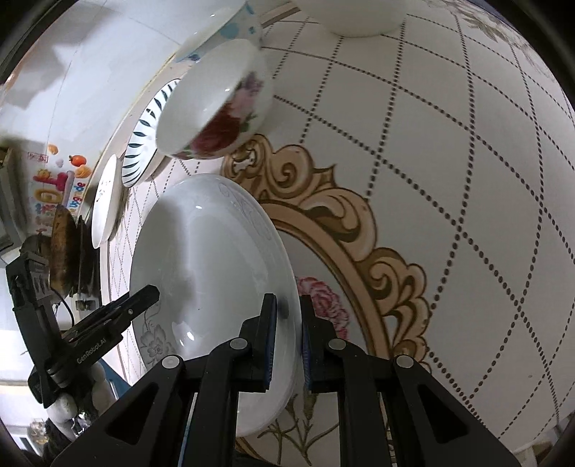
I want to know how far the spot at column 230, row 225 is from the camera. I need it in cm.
14.3 cm.
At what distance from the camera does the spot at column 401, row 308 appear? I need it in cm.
10.1 cm.
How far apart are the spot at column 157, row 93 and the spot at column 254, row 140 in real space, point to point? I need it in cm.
26.5 cm.
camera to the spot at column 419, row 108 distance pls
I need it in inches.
3.9 in.
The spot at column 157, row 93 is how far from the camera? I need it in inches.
10.1 in.
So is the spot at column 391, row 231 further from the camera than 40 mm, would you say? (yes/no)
Yes.
